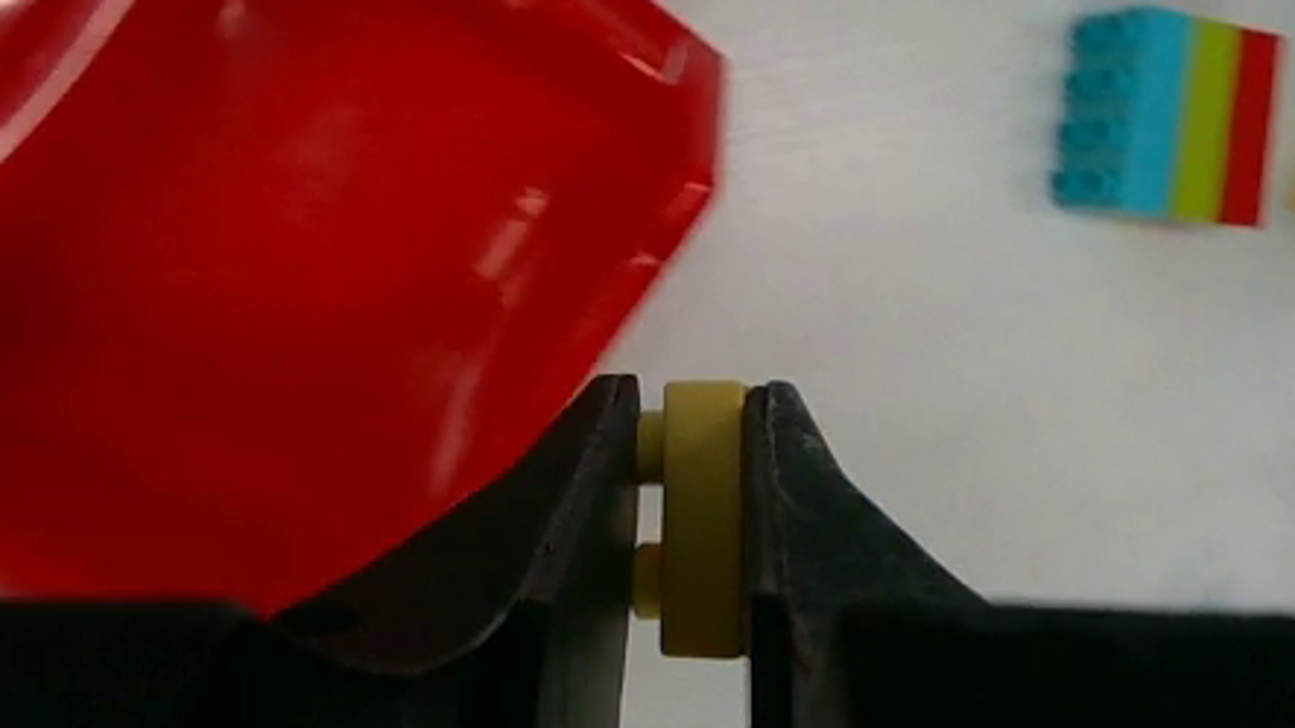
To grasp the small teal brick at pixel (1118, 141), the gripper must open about 3.5 cm.
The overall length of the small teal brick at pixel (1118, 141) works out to 6.1 cm.
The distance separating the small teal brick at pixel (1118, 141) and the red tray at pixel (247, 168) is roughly 24.6 cm.
